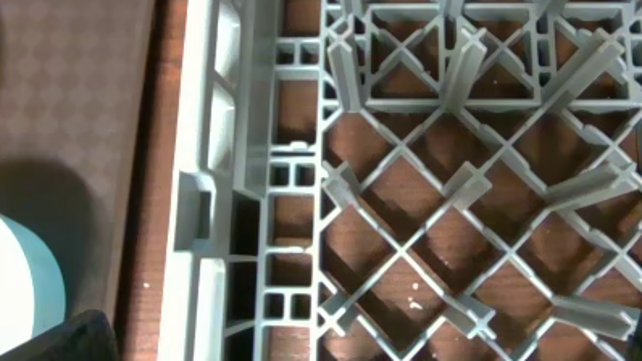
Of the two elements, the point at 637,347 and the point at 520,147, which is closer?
the point at 637,347

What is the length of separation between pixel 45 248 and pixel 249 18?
16.5 cm

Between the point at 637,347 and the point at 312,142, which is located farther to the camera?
the point at 312,142

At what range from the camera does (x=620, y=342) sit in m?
0.252

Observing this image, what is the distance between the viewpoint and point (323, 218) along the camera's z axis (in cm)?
27.6

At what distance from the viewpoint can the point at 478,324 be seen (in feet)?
0.594

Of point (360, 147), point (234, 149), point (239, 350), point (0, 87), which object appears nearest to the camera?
point (234, 149)

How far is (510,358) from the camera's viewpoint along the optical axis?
252mm

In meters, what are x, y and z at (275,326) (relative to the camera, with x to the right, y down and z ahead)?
(-0.022, 0.072, 0.264)

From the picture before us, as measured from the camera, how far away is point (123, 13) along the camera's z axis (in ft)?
1.046

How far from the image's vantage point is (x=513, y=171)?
273 mm

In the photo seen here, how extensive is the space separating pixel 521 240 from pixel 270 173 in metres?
0.133

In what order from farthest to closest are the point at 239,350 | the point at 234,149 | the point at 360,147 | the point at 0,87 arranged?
the point at 0,87
the point at 360,147
the point at 239,350
the point at 234,149

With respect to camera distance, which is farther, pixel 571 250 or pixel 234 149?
pixel 571 250

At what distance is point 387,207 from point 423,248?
2.9 cm

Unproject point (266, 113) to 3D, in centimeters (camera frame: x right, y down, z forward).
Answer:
(-2.7, -3.5, 27.4)

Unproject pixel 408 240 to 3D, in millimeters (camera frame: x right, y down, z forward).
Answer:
(45, 30, 262)

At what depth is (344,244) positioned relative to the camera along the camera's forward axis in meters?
0.282

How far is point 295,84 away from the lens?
0.298 meters

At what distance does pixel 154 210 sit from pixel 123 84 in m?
0.077

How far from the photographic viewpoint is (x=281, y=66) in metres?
0.287

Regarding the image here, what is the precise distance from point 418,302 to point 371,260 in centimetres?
3.3
